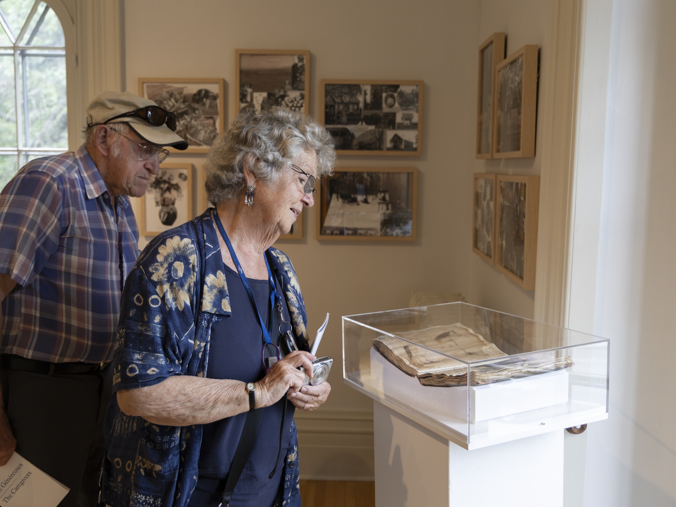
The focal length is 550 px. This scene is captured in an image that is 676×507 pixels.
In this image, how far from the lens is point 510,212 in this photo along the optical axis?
215 centimetres

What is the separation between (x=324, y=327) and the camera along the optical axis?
51.5 inches

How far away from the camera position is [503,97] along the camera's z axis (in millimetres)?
2260

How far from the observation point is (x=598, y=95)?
5.09ft

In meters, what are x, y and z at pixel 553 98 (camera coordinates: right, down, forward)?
(0.66, -0.47, 1.69)

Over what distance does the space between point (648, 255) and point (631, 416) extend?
47 cm

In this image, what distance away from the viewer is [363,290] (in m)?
3.24

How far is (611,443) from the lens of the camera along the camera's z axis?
1.66 metres

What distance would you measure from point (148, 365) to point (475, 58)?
2.62m

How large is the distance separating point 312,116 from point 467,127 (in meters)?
0.89

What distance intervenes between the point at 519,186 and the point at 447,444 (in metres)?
1.13

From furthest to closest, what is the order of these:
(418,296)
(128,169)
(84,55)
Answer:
(84,55), (418,296), (128,169)

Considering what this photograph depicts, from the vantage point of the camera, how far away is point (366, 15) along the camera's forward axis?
3.07 m

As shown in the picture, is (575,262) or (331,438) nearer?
(575,262)

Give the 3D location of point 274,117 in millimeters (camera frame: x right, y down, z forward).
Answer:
(-166, -355, 1425)

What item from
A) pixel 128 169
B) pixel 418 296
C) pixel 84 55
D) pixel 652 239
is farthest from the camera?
pixel 84 55

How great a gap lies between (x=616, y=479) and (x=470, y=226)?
1724 millimetres

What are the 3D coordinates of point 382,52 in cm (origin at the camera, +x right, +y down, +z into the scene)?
(25, -113, 308)

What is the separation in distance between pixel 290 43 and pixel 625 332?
2.32m

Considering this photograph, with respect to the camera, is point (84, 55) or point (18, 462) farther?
point (84, 55)

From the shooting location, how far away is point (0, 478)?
1.59 m

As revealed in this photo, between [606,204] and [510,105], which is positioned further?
[510,105]

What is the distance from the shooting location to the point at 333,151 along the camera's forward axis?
1.56 meters
